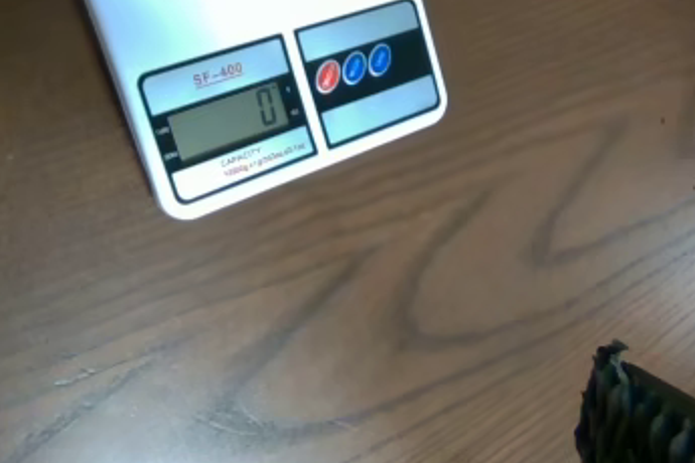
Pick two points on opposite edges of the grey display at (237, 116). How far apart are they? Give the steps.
True size ≈ 5.1 cm
Edge pixels: (175, 138), (284, 101)
Size in pixels = √((284 − 175)² + (138 − 101)²) = 115 px
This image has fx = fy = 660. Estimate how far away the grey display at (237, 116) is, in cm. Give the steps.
Distance from the camera = focal length × true size ÷ size in pixels = 660 × 5.1 ÷ 115 = 29.3 cm
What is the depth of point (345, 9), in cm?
29.9
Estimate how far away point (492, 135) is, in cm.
35.2
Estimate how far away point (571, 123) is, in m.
0.375
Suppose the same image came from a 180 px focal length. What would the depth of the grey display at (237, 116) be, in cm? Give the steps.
Distance from the camera = focal length × true size ÷ size in pixels = 180 × 5.1 ÷ 115 = 8.0 cm
